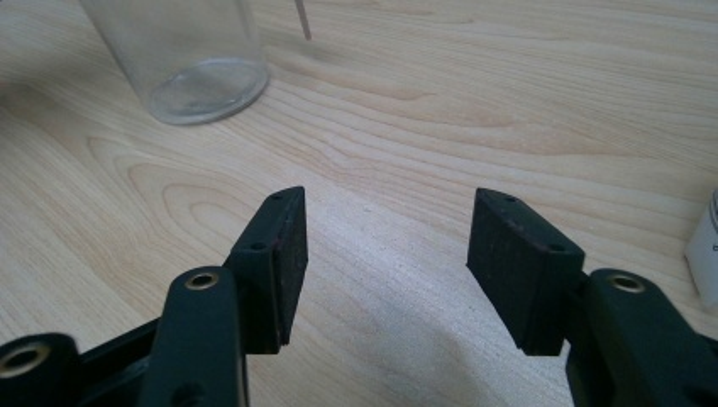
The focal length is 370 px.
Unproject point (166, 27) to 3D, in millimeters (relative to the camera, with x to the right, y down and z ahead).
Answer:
(-84, -77, 161)

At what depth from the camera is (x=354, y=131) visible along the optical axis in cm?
19.3

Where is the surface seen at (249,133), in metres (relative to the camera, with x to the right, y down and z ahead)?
(-0.059, -0.038, 0.200)

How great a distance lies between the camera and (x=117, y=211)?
17.0cm

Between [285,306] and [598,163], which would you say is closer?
[285,306]

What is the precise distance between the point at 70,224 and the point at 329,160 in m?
0.12

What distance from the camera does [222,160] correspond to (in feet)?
0.61

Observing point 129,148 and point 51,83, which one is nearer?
point 129,148

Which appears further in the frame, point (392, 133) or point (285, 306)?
point (392, 133)

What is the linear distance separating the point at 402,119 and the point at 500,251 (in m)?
0.12

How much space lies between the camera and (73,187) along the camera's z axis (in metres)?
0.18

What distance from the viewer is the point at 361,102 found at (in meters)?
0.21

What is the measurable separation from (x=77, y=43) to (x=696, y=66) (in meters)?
0.43

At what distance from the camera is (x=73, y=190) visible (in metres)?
0.18

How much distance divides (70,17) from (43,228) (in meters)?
0.28

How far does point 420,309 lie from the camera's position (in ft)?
0.42

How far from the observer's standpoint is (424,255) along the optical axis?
14.1 cm

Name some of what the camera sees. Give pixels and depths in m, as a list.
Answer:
- jar (193, 77): 0.181 m
